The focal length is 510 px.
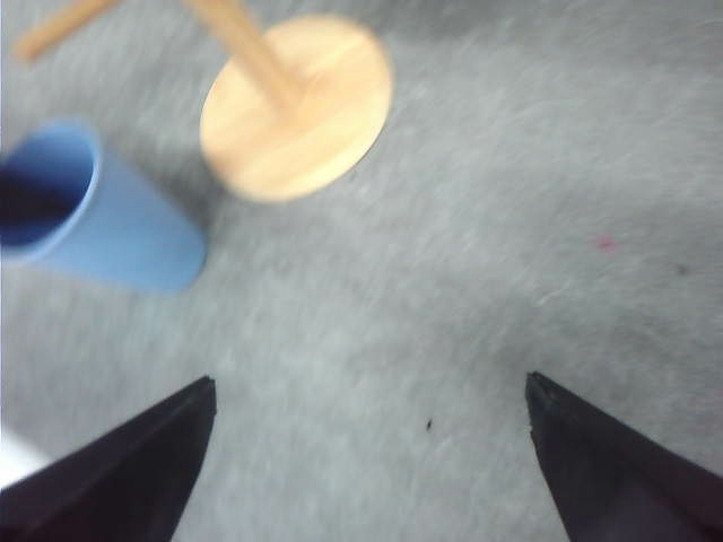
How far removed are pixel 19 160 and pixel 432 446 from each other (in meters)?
0.277

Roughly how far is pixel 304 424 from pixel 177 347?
10.9cm

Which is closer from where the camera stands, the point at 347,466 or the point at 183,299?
the point at 347,466

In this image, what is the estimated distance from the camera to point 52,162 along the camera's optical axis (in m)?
0.297

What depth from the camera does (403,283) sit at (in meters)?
0.303

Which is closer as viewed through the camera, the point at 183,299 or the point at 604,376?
the point at 604,376

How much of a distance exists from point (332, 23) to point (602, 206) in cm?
23.6

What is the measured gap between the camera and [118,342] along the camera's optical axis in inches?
14.14

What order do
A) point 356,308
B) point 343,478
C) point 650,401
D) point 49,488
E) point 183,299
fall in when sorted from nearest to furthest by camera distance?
1. point 49,488
2. point 650,401
3. point 343,478
4. point 356,308
5. point 183,299

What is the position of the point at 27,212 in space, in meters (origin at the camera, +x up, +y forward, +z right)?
(0.034, 0.304, -0.204)

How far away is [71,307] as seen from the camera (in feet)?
1.265

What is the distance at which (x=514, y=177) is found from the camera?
0.992 feet

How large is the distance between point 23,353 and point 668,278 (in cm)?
43.4

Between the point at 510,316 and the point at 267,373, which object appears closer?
the point at 510,316

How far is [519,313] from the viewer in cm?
27.5

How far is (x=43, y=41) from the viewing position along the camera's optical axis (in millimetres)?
218

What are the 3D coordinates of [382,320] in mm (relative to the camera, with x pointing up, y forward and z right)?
(-30, 299, 7)

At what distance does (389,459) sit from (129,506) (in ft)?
0.660

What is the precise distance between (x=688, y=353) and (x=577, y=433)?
18.2 centimetres

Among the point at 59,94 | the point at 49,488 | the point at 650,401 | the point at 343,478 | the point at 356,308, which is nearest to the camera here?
the point at 49,488

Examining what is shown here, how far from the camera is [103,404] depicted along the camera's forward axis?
1.133ft

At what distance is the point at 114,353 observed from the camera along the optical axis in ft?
1.172

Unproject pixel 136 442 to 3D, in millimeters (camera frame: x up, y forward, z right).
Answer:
(-30, 91, -41)
